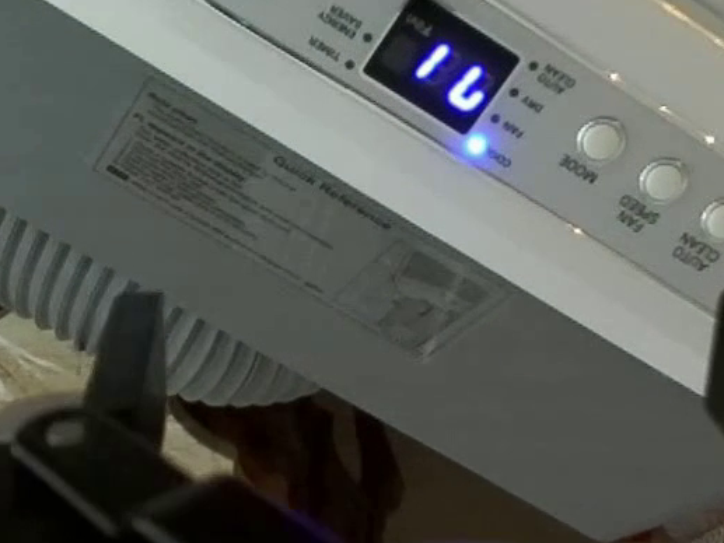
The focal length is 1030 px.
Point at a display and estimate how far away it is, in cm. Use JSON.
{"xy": [440, 63], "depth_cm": 31.9}
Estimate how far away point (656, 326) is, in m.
0.348
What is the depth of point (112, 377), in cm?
12.9
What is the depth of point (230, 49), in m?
0.318
